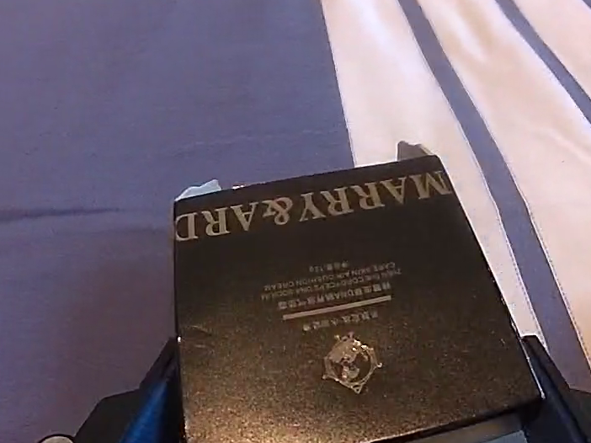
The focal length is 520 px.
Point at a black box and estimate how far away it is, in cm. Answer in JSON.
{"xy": [347, 318], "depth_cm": 10.3}
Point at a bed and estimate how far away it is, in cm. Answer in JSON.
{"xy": [18, 74], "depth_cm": 22.1}
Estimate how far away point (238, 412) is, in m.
0.090
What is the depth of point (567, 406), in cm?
8.5
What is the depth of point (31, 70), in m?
0.222
